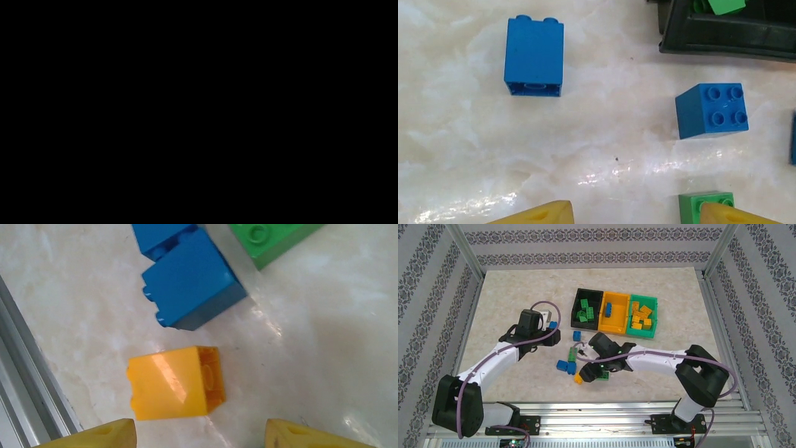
What's the distance between the gripper's fingertips and the black bin at [738, 37]? Tell me briefly.
Answer:
Close to 15.8 centimeters.
